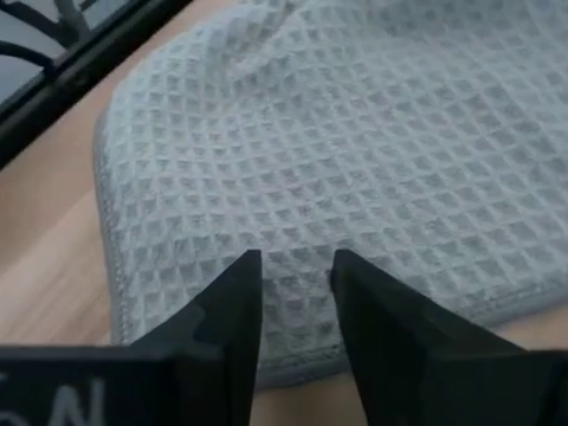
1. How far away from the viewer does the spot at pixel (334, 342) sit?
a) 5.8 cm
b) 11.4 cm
b
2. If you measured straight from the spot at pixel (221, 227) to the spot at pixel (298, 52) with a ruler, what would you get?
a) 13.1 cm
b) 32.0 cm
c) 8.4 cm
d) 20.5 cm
c
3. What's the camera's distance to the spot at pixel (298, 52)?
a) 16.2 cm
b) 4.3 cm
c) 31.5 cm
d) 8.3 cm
a
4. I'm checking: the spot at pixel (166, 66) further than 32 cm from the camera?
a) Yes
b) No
b
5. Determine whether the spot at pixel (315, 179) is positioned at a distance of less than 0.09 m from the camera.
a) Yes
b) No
b
